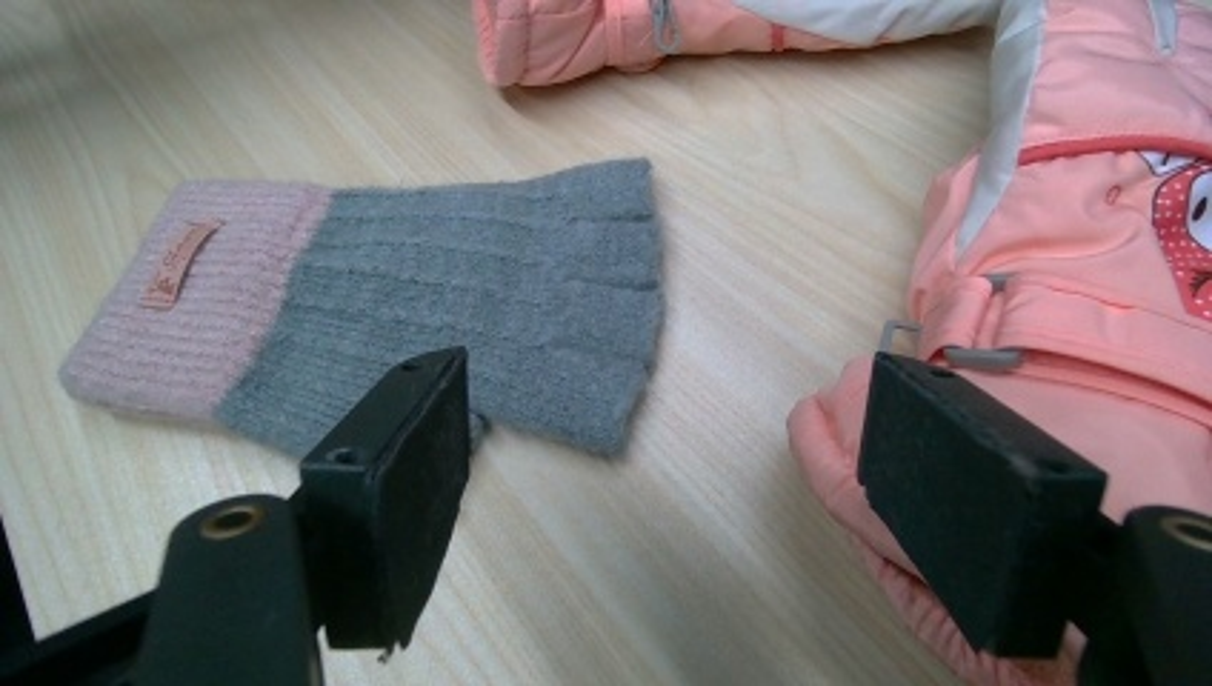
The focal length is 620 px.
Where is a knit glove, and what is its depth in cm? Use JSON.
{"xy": [295, 284], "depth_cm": 17.3}
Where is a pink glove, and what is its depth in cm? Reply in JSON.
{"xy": [1061, 290], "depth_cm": 11.6}
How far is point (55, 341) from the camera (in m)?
0.192
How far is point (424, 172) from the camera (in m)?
0.213
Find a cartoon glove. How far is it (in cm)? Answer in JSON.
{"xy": [550, 38], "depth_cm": 19.8}
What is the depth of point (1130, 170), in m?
0.128
